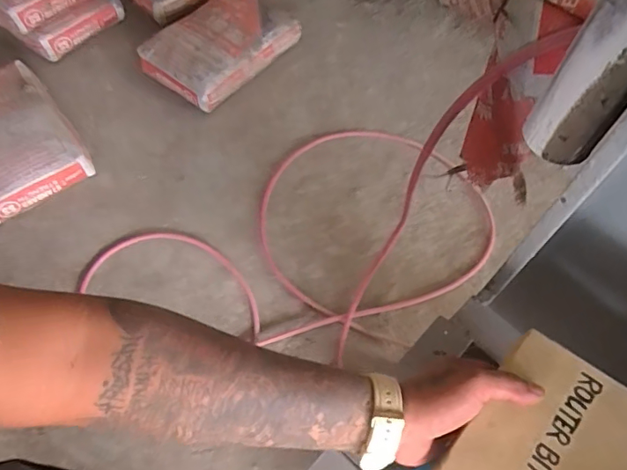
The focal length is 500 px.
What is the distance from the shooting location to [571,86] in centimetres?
37.4

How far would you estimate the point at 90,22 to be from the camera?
1790 mm

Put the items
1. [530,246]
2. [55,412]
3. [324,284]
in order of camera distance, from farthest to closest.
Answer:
1. [324,284]
2. [530,246]
3. [55,412]

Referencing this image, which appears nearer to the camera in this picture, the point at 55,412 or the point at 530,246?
the point at 55,412

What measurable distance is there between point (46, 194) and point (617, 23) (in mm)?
1601

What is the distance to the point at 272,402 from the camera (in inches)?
14.31

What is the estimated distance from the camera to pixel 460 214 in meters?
1.710

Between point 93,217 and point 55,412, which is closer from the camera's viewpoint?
point 55,412

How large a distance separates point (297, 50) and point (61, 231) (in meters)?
1.072

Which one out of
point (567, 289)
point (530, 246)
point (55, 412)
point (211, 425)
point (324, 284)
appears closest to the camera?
point (55, 412)

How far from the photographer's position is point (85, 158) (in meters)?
1.611

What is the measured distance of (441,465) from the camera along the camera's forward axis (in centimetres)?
40.4

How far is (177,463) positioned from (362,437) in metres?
1.134

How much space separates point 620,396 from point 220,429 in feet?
1.080

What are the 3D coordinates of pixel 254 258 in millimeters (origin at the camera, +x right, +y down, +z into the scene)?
(-190, 78, 1607)

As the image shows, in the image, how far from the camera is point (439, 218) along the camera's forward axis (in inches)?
67.55

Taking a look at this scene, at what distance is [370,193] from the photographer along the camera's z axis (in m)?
1.767

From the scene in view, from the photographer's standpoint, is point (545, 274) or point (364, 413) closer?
point (364, 413)

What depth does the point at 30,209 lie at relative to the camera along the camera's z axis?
1.594 meters

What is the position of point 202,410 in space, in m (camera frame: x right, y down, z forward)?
(-0.078, 0.123, 0.348)

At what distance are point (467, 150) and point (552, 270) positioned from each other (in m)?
0.199

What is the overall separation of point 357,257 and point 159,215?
2.173 feet

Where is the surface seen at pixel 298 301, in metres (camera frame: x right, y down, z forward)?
(-0.050, 0.215, 1.602)
